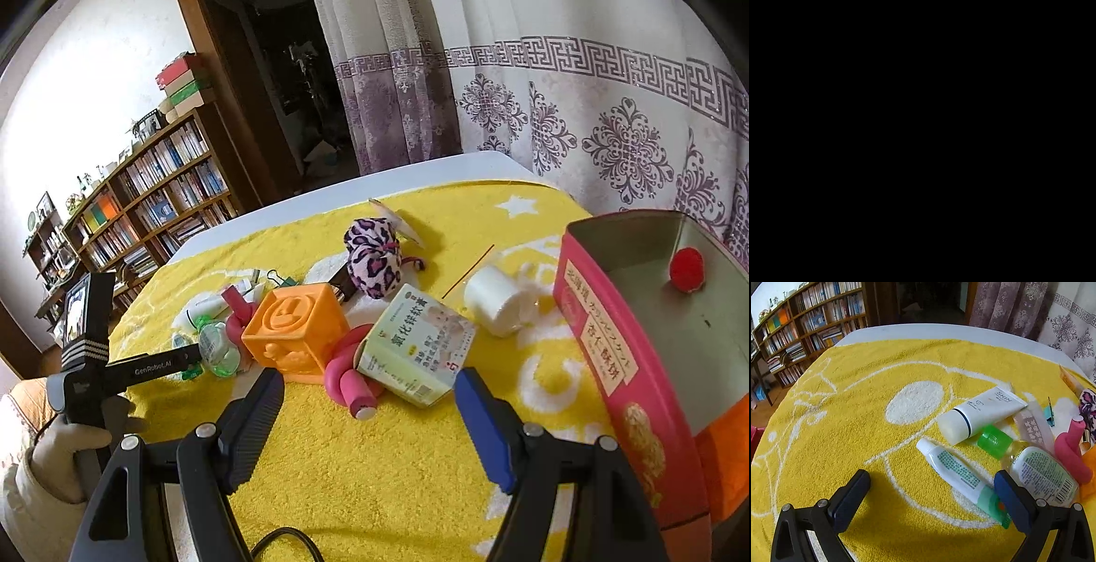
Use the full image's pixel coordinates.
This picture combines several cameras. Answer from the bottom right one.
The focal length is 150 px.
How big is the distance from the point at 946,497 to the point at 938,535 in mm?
30

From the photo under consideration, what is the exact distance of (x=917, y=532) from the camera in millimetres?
83

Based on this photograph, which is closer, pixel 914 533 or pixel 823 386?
pixel 914 533

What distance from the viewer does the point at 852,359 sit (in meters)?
0.23

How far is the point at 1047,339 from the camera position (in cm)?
41.3

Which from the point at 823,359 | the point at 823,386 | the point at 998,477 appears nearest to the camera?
the point at 998,477

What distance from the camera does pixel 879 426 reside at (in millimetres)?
141

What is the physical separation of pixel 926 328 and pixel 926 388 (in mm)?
255

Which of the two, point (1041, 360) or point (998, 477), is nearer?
point (998, 477)

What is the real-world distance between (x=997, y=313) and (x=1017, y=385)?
0.48 m

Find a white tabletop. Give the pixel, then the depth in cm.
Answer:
(930, 329), 32.2 cm

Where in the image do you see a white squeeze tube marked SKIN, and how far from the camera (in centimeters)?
[981,412], 11.9 centimeters

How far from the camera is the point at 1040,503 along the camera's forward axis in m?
0.06

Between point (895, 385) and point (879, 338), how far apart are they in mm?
197

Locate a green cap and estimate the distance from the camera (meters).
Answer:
(995, 442), 0.108 meters

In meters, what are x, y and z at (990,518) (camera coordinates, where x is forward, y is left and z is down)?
(0.086, -0.048, 0.071)

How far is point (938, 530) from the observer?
0.08 meters

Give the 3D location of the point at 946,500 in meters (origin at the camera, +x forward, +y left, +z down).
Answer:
(0.097, -0.017, 0.057)

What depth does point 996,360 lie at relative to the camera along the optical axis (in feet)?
0.72

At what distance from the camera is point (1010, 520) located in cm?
7.9
